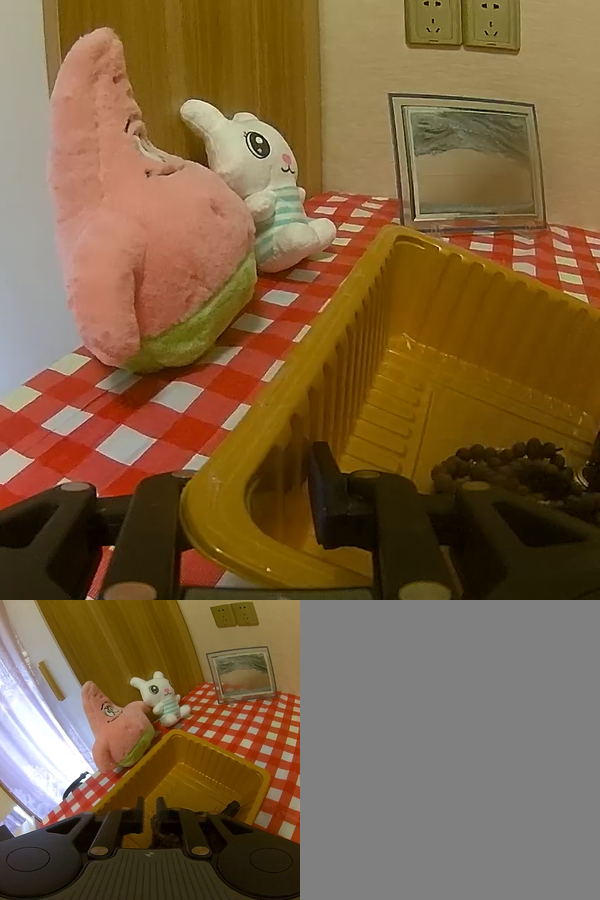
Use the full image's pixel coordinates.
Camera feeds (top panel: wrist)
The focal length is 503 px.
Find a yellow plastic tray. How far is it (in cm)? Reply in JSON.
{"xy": [293, 375], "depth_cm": 15.9}
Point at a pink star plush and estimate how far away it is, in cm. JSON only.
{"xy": [143, 239], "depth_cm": 29.3}
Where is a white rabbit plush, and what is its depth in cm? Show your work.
Pixel: (265, 186)
Opposite edges: (230, 116), (302, 260)
Span in the image = √((302 − 230)² + (260 − 116)²) = 161 px
True span ≈ 16.0 cm
Distance from the camera = focal length × true span ÷ span in the image = 503 × 16.0 ÷ 161 = 50.0 cm
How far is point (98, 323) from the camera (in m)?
0.270
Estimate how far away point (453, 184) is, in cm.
59.0
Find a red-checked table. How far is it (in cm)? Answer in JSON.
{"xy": [23, 442], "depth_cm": 28.6}
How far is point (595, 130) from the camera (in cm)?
57.5
